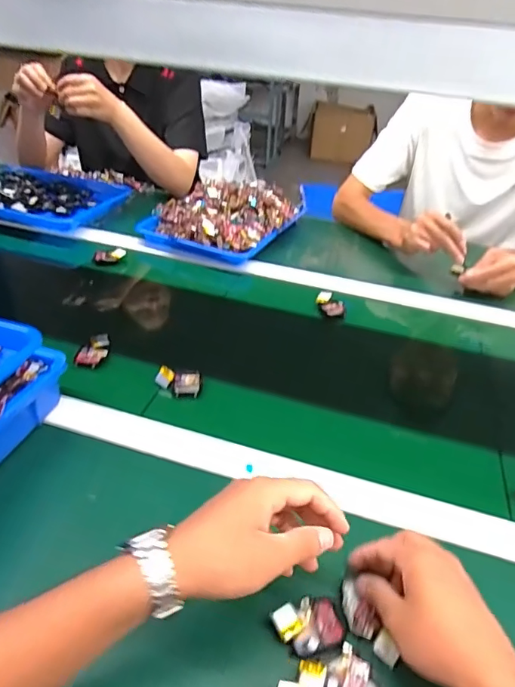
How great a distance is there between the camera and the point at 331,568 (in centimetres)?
41.4

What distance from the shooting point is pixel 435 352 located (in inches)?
45.78

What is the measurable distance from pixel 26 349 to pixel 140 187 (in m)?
0.752

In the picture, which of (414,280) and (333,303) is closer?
(333,303)

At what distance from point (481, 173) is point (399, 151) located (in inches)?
6.77

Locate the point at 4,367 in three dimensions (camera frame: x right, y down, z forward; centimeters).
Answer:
(-23.8, 2.2, 45.5)

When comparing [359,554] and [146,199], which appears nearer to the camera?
[359,554]

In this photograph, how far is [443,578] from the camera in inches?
13.54

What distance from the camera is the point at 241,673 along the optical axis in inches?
13.83

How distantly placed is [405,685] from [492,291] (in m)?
0.644

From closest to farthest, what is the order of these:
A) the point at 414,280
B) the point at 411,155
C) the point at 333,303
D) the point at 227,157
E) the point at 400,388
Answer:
the point at 333,303, the point at 414,280, the point at 411,155, the point at 400,388, the point at 227,157

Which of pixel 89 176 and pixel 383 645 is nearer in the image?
pixel 383 645

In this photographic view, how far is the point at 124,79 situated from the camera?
1.129 metres

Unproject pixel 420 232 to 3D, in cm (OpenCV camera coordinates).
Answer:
(28.2, -19.3, 83.5)

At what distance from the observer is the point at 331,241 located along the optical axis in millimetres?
960

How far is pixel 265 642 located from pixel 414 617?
114 mm

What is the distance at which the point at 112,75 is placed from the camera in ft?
3.682

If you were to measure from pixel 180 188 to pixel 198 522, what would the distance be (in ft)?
3.082

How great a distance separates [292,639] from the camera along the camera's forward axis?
36.5 centimetres

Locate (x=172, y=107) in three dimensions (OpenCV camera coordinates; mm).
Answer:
(-195, -542, 1109)

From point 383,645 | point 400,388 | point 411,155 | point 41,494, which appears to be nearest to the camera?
point 383,645

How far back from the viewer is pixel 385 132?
101.8 cm

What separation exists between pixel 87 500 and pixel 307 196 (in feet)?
6.599
